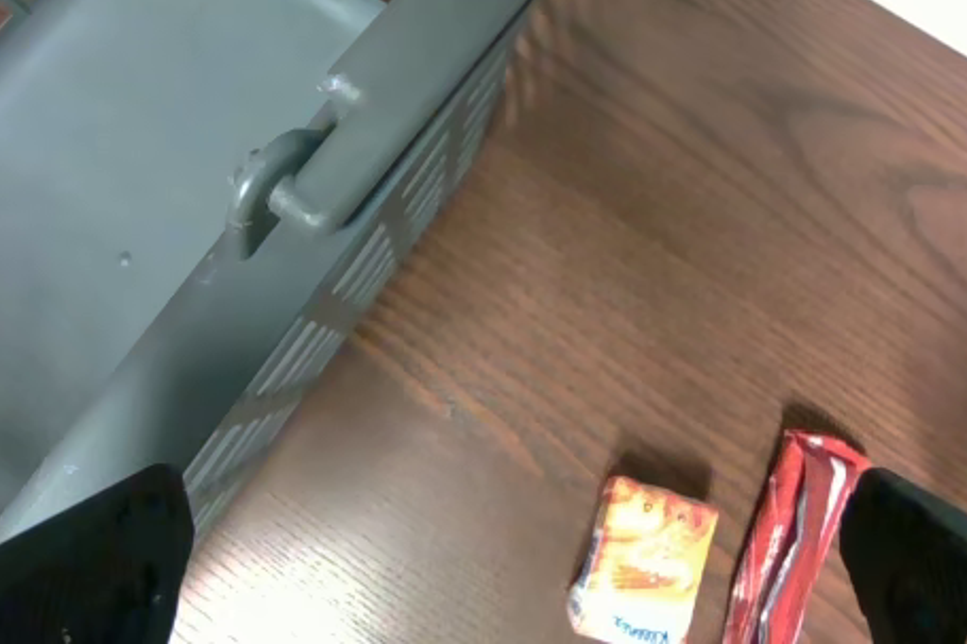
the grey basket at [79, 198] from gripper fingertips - 0.362 meters.
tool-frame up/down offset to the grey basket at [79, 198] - Down by 0.058 meters.
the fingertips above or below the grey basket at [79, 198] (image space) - Below.
